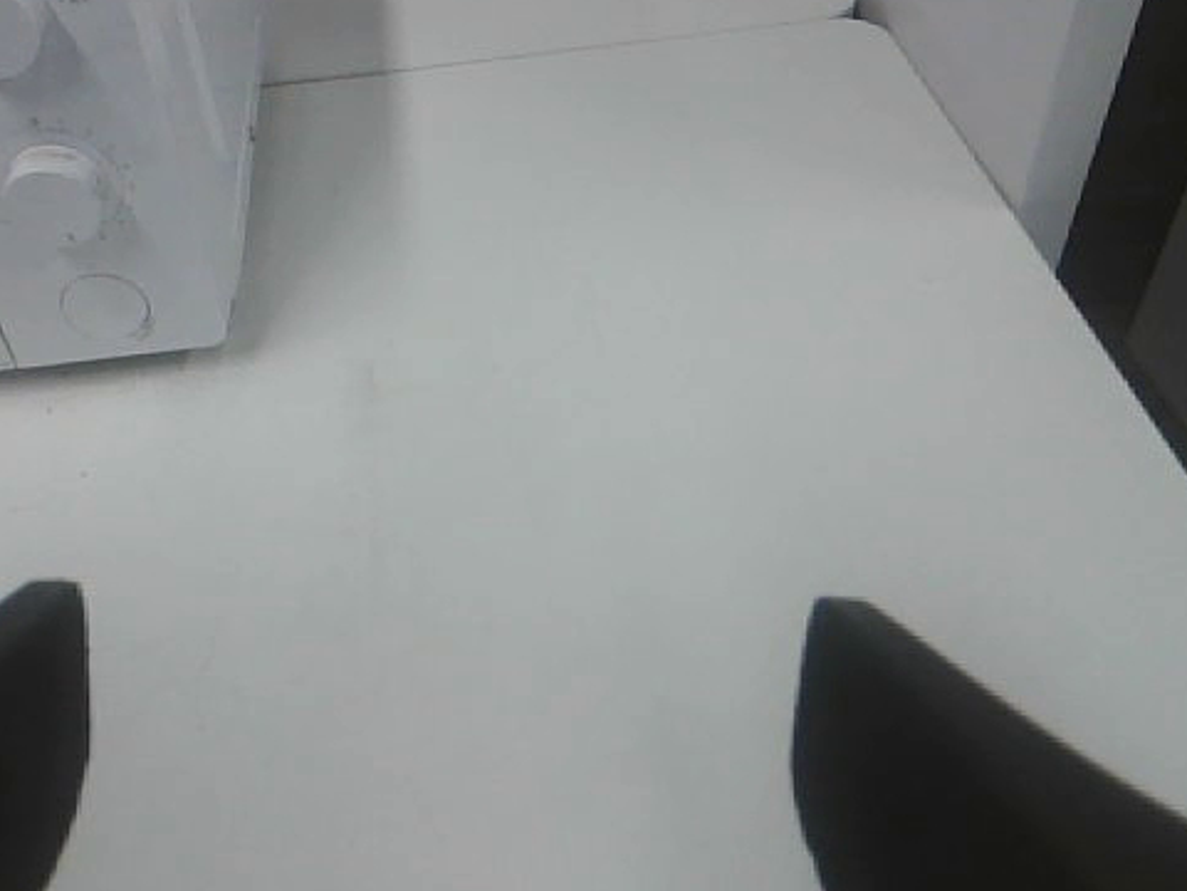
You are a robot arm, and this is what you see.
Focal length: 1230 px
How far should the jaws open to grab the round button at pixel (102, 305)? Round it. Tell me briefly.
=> Maybe 3 centimeters.
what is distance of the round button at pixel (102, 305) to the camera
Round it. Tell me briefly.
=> Depth: 51 centimeters.
